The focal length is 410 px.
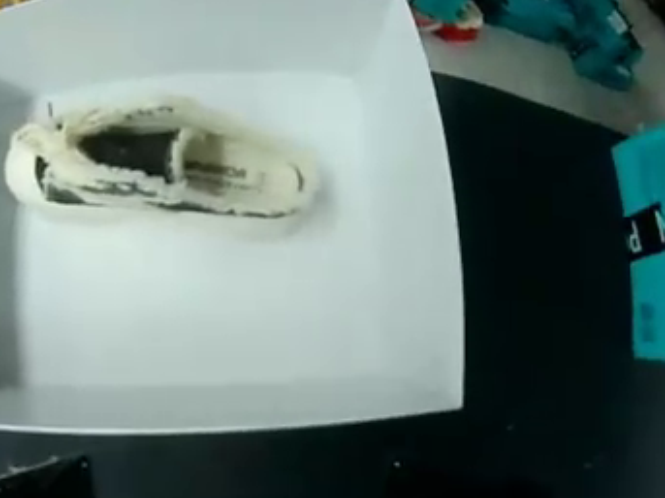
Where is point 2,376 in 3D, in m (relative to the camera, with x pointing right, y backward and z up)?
(-0.287, -0.262, -0.105)

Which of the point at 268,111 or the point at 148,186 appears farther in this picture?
the point at 268,111

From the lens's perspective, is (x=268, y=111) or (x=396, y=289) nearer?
(x=396, y=289)

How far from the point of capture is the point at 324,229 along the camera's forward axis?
13.95 inches

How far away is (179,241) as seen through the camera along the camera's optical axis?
324mm

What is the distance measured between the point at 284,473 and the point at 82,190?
28.7 cm

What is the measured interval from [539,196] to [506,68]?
4.021 feet

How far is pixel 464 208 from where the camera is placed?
0.400 metres

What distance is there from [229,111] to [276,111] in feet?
0.138

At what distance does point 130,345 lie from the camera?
30.1 cm

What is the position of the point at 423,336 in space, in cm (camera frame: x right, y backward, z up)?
(6.4, -27.6, -5.8)

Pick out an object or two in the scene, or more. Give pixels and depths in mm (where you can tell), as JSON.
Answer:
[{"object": "box", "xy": [190, 371], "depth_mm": 310}, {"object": "shoe", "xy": [159, 171]}]

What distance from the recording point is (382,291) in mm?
347

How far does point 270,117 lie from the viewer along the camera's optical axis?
0.360 metres

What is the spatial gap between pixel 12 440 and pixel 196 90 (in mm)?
375

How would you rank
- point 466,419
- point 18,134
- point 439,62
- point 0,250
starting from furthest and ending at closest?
point 439,62
point 466,419
point 0,250
point 18,134

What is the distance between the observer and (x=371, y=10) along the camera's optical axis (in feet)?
0.933

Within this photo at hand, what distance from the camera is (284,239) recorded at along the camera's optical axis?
0.345 metres
